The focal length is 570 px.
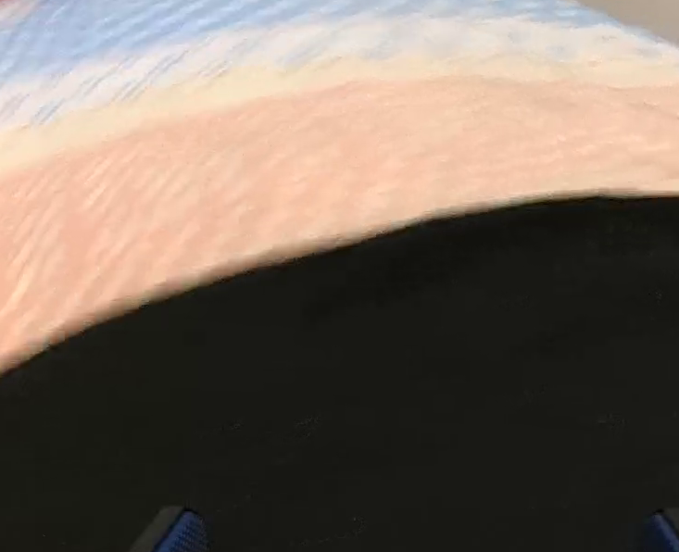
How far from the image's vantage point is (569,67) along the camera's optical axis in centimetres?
49.6

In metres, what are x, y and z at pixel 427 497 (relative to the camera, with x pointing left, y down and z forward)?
(-0.022, 0.057, 0.137)

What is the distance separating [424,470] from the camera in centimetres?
14.2

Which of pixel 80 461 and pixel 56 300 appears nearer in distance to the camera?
pixel 80 461

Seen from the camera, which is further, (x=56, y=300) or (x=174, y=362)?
(x=56, y=300)

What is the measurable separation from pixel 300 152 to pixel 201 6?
46.4cm

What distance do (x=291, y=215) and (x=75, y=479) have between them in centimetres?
14.8

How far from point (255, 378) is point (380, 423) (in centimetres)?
3.9

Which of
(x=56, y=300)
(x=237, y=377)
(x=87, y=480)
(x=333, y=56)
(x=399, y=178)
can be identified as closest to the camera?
(x=87, y=480)

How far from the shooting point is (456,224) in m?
0.193

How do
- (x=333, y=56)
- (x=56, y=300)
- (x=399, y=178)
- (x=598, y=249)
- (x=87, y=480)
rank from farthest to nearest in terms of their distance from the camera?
(x=333, y=56)
(x=399, y=178)
(x=56, y=300)
(x=598, y=249)
(x=87, y=480)

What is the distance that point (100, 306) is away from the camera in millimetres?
222

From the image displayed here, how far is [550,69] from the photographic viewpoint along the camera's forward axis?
0.482 meters

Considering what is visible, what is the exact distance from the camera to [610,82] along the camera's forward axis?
1.546 ft

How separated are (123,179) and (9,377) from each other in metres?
0.163

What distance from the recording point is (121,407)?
0.515 feet

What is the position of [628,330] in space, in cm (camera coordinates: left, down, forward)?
(-9.8, 1.7, 17.4)

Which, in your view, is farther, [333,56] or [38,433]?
[333,56]

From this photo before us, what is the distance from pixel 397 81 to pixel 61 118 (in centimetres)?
25.9

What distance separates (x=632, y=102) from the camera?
42.5 centimetres

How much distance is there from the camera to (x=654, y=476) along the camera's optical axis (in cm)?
14.1

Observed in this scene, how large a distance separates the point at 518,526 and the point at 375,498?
1.52 inches

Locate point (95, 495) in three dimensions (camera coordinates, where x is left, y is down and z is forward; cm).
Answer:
(6.9, 5.7, 13.8)
